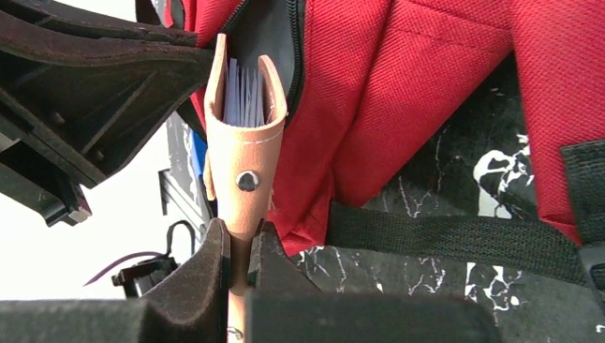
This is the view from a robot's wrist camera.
* **real distance point (441, 197) to point (7, 205) (millimetres):** 685
* **real distance point (210, 289) to point (564, 185) (millimetres):** 120
* **real distance point (322, 240) to point (545, 93) (millimetres):** 128
* **farther from camera (point (210, 289) vs point (441, 197)):** point (441, 197)
* **closer one (point (545, 93), point (53, 269)):** point (545, 93)
* **nearer to lens (point (7, 205) / point (564, 185)):** point (564, 185)
* **camera-to-point (322, 240) distance (millimetres):** 226
